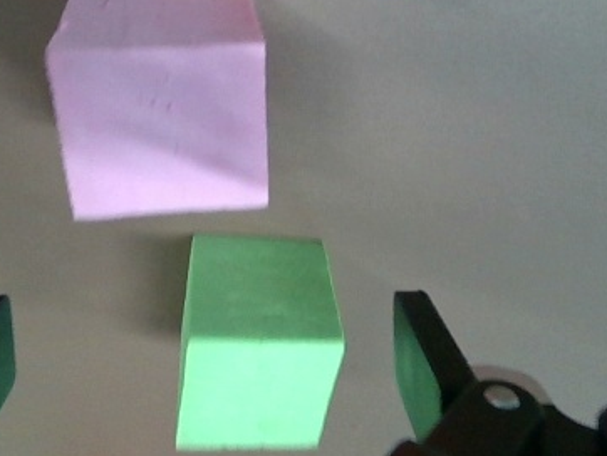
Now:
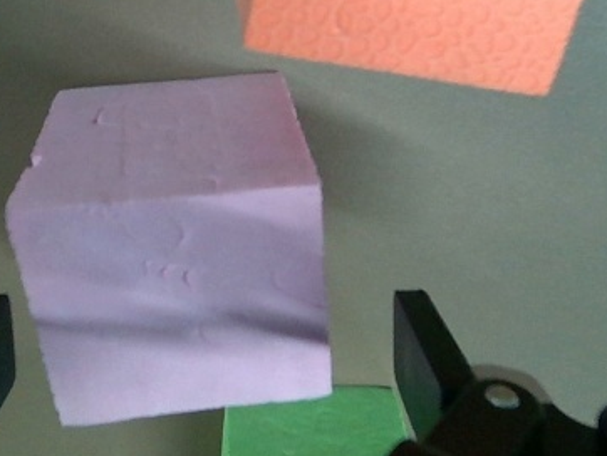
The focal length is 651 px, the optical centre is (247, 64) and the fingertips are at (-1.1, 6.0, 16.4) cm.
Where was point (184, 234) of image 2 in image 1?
[169, 75]
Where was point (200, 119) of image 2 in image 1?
[181, 5]
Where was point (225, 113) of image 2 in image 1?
[200, 2]
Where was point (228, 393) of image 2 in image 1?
[195, 195]
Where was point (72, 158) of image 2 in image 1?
[90, 24]
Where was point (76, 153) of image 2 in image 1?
[92, 22]
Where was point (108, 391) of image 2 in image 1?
[109, 188]
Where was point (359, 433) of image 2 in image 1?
[292, 267]
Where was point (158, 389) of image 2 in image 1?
[145, 190]
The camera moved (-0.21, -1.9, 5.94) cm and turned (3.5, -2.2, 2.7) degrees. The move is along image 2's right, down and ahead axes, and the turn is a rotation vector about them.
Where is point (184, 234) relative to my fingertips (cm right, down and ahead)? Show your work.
Match in image 1: (169, 75)
Lens distortion: small
Corrected for the turn = (169, 75) rotated by (-3.5, 2.2, -2.7) degrees = (196, 118)
Parallax in y = 118 − 234 = -116 px
Pixels from centre = 118 − 64 = 54 px
Depth = (focal length × move down − pixels from centre × move ahead) ÷ parallax = (651 × (-1.9) − 54 × 5.94) ÷ (-116) = (-1236.9 − 320.76) ÷ (-116) = -1557.66 ÷ (-116) = 13.4 cm
Right of the camera = (x − centre x) × depth ÷ focal length = (184 − 247) × 13.4 ÷ 651 = -1.3 cm
Down from the camera = (y − centre y) × depth ÷ focal length = (234 − 64) × 13.4 ÷ 651 = 3.5 cm
From the fingertips = (right, down, depth) − fingertips = (-1.3, 3.5, 13.4) − (-1.1, 6.0, 16.4) = (-0.2, -2.5, -3.0) cm
Between the fingers? no
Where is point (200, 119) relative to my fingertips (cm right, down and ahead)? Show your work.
Match in image 1: (181, 5)
Lens distortion: small
Corrected for the turn = (181, 5) rotated by (-3.5, 2.2, -2.7) degrees = (205, 48)
Parallax in y = 48 − 119 = -71 px
Pixels from centre = 48 − 64 = -16 px
Depth = (focal length × move down − pixels from centre × move ahead) ÷ parallax = (651 × (-1.9) − (-16) × 5.94) ÷ (-71) = (-1236.9 − (-95.04)) ÷ (-71) = -1141.86 ÷ (-71) = 16.1 cm
Right of the camera = (x − centre x) × depth ÷ focal length = (200 − 247) × 16.1 ÷ 651 = -1.2 cm
Down from the camera = (y − centre y) × depth ÷ focal length = (119 − 64) × 16.1 ÷ 651 = 1.4 cm
From the fingertips = (right, down, depth) − fingertips = (-1.2, 1.4, 16.1) − (-1.1, 6.0, 16.4) = (-0.1, -4.6, -0.3) cm
Between the fingers? no
